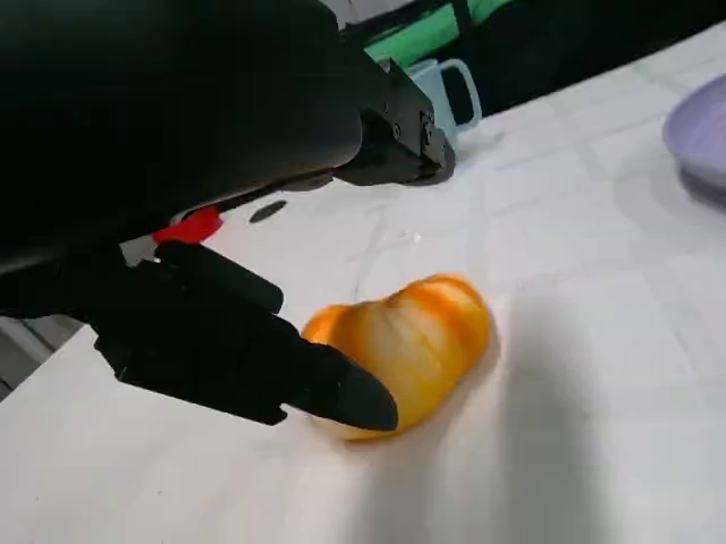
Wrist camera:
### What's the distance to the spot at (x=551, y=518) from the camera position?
145mm

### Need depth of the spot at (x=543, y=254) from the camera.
262mm

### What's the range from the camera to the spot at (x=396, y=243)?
355mm

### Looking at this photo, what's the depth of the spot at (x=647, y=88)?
393mm

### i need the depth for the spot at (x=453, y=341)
192mm

